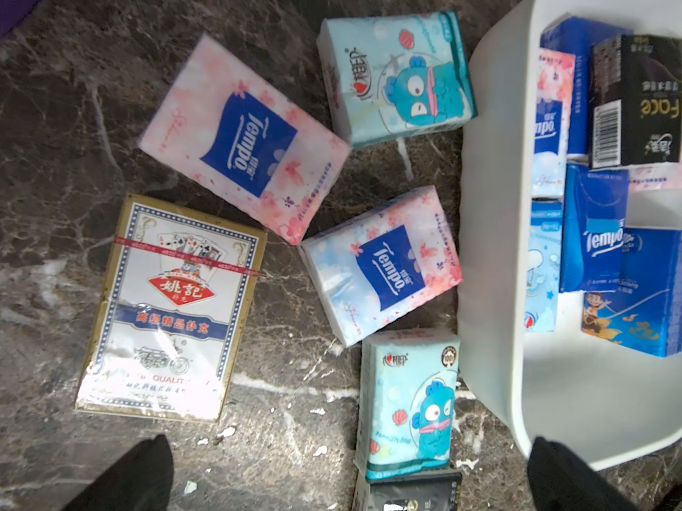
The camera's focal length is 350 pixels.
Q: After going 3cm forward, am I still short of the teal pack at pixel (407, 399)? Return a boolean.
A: true
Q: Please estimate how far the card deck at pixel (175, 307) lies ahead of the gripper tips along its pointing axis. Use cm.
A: About 6.6cm.
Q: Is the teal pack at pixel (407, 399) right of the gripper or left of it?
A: The teal pack at pixel (407, 399)? right.
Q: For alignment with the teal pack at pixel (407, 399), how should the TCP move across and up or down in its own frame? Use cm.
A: It's 2.6cm to the right and 5.7cm down in the gripper's frame.
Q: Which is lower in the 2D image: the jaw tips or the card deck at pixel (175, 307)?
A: In the 2D image, the jaw tips appear lower than the card deck at pixel (175, 307).
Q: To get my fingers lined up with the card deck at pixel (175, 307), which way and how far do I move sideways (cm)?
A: 8.0cm to the left or so.
